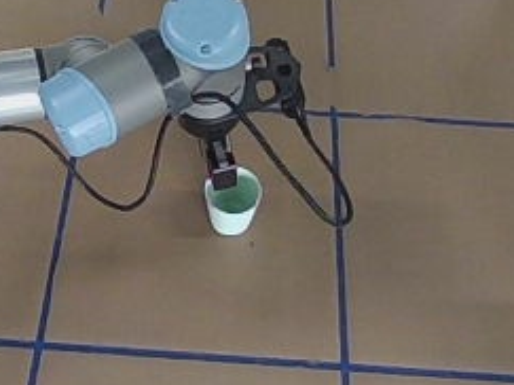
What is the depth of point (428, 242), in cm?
111.1
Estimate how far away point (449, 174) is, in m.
1.18
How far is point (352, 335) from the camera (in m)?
1.03
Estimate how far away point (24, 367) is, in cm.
100.8
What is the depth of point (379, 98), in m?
1.26
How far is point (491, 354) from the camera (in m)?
1.02
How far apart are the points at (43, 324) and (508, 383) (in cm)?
60.5
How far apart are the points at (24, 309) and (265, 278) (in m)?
0.33
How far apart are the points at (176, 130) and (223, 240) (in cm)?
20.2
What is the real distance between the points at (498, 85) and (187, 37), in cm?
79.6
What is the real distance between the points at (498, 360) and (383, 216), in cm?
24.1
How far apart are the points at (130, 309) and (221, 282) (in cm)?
12.9
